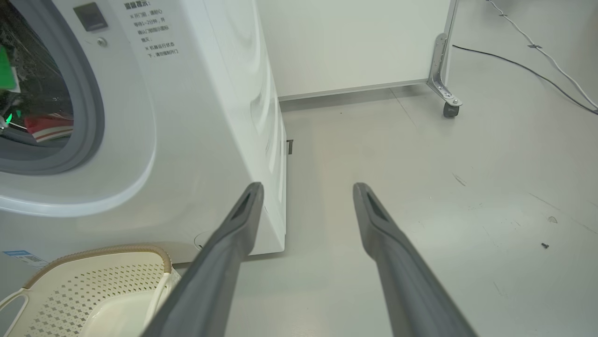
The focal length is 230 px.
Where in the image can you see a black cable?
(514, 63)

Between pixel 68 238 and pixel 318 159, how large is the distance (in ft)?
1.96

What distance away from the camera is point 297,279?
1.508 feet

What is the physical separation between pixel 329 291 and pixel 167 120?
387mm

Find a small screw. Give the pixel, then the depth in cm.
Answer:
(544,245), 42.9 cm

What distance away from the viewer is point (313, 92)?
0.84 metres

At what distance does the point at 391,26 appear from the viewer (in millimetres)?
694

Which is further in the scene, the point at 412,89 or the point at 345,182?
the point at 412,89

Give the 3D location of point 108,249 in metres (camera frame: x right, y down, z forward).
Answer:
(-0.335, 0.112, 0.392)

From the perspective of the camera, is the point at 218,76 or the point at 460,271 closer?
the point at 218,76

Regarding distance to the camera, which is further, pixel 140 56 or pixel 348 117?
pixel 348 117

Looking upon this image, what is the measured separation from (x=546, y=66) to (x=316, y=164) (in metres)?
1.13

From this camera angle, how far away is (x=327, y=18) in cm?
67.4

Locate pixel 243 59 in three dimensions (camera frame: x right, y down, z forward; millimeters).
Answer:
(-86, -198, 357)

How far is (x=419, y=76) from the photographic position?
2.669 ft

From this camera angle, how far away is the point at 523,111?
735 mm

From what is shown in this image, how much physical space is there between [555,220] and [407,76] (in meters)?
0.60

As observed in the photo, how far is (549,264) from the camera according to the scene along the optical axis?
1.326ft

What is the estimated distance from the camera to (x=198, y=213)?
367mm
